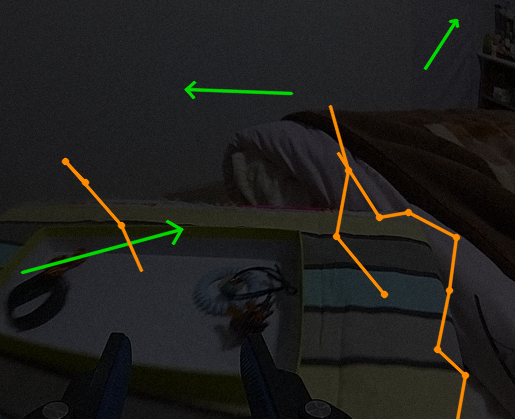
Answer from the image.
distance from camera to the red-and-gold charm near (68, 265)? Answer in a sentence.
I'd estimate 12.0 inches.
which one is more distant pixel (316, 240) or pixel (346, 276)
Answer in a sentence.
Pixel (316, 240) is more distant.
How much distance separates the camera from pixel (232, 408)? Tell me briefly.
Roughly 7.6 inches from the viewpoint.
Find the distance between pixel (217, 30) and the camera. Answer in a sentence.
It's about 45.9 inches away.
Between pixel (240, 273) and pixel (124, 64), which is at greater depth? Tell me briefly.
pixel (124, 64)
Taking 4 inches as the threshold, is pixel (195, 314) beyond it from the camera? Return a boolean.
True
